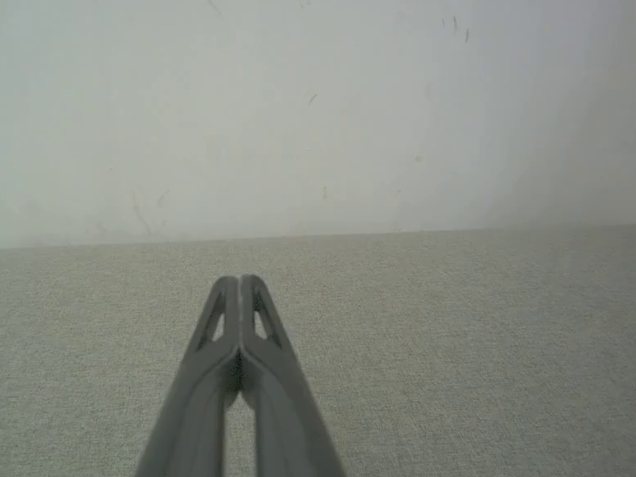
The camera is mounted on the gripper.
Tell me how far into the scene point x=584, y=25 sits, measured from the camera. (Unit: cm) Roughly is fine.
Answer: Seen from the camera, point x=584, y=25 lies at a depth of 52 cm.
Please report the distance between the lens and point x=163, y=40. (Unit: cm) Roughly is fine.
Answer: Point x=163, y=40 appears at a camera distance of 43 cm.
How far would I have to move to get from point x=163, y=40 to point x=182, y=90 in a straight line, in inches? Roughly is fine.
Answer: As the crow flies, point x=163, y=40 to point x=182, y=90 is 2 in.
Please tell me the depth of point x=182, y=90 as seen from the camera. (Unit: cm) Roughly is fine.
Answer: From where the picture was taken, point x=182, y=90 is about 46 cm away.
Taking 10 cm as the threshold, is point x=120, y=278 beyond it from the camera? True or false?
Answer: true
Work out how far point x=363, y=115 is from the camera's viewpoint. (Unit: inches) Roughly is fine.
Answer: In this image, the depth of point x=363, y=115 is roughly 21 in.
